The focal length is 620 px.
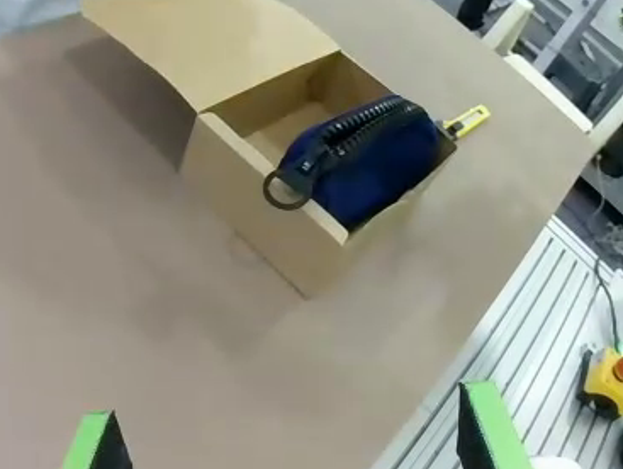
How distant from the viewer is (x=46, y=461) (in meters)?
0.397

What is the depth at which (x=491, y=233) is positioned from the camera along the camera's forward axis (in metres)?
0.749

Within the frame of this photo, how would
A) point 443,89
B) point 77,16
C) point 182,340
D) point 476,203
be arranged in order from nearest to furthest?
point 182,340
point 77,16
point 476,203
point 443,89

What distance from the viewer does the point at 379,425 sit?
0.529m

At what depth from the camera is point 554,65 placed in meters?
2.925

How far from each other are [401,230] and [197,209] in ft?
0.767

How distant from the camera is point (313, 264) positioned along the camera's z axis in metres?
0.555

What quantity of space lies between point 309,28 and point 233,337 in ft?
1.280

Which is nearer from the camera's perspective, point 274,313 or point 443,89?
point 274,313

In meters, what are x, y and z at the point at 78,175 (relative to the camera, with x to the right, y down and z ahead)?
(-0.222, -0.056, 0.557)

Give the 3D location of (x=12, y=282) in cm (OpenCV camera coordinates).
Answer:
(-24.7, 4.0, 46.7)

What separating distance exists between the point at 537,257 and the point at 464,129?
11.14 inches

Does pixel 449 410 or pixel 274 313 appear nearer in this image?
pixel 274 313

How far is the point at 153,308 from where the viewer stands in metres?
0.509

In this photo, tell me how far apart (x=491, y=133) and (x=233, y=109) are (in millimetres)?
455

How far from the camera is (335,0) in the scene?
0.946 meters

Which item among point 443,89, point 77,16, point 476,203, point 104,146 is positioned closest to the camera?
point 104,146

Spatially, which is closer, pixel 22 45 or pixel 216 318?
pixel 216 318

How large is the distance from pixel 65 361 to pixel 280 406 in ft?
0.597

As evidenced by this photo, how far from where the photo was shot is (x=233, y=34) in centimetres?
64.3

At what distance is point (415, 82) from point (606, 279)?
496 millimetres

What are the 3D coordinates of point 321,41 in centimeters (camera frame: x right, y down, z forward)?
(1.3, -22.7, 69.9)

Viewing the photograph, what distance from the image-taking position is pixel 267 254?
58.5 cm
